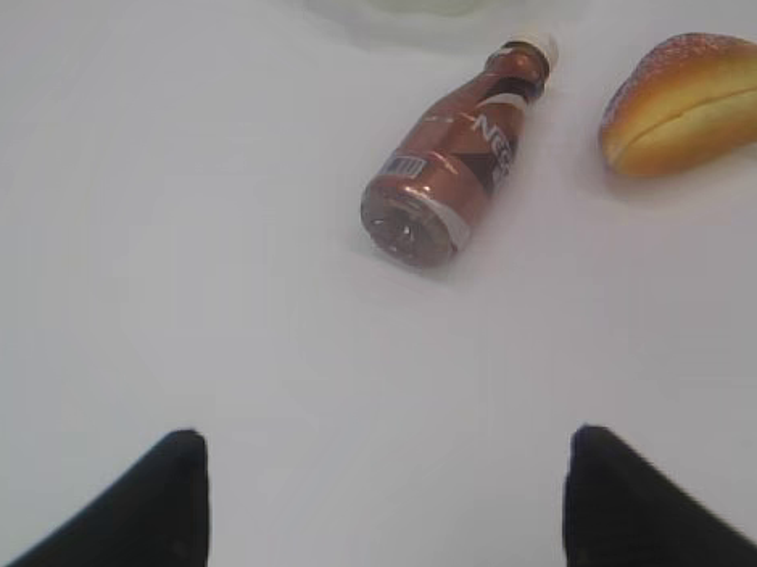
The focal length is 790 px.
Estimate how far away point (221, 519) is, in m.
0.36
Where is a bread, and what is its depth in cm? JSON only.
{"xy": [704, 94], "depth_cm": 40.7}
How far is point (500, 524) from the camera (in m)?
0.34
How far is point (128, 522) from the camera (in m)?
0.09
